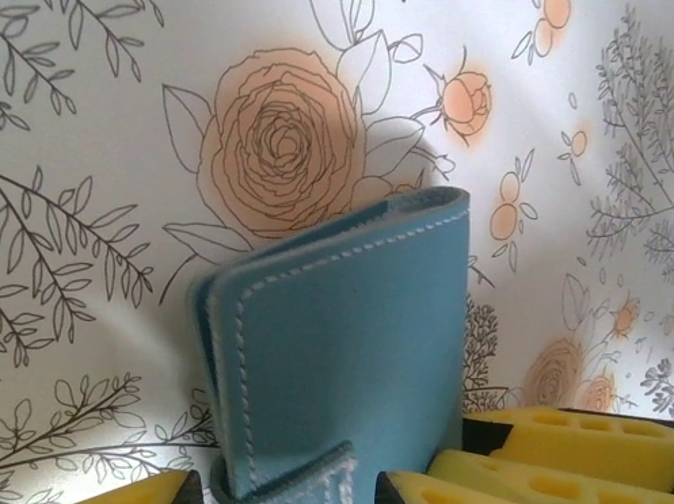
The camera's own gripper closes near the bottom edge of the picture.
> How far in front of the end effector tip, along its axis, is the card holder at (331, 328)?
Still 13 millimeters.
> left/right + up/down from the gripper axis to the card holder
Shift 7 millimeters right and 26 millimeters up.
